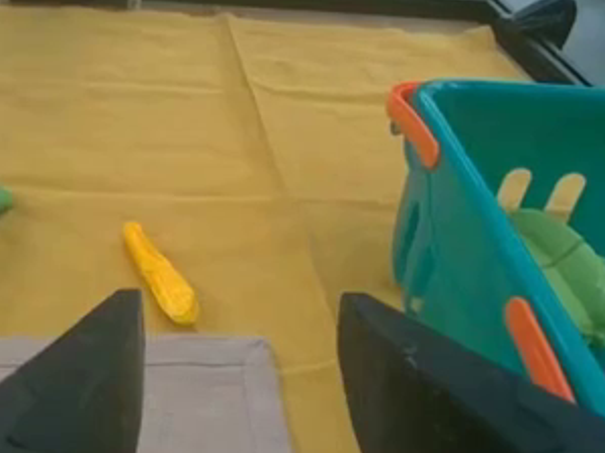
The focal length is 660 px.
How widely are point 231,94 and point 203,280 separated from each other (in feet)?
0.57

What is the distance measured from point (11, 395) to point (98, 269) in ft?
0.77

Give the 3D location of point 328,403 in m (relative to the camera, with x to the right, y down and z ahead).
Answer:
(0.009, 0.071, 0.270)

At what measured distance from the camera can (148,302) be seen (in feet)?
0.94

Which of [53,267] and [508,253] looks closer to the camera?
[508,253]

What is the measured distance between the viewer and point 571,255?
1.029 feet

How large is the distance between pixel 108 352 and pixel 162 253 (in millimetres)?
234

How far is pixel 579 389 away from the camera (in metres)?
0.17

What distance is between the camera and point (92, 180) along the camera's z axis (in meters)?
0.34

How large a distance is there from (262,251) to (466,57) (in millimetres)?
297

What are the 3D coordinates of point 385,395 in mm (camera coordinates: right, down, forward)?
(10, 22, 91)

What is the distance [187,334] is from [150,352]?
0.71 inches

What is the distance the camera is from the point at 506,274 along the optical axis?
0.20m

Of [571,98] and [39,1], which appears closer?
[571,98]

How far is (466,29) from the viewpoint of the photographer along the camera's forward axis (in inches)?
23.27

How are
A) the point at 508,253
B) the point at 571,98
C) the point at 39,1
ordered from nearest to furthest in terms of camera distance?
the point at 508,253 → the point at 571,98 → the point at 39,1

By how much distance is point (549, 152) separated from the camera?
334 millimetres

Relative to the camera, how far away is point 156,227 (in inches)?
12.71

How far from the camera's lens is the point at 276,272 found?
317mm

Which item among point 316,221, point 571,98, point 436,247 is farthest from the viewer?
point 316,221

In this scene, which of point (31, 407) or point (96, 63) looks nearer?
point (31, 407)

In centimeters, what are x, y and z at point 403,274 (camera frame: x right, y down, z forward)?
(4.3, 2.1, 31.2)
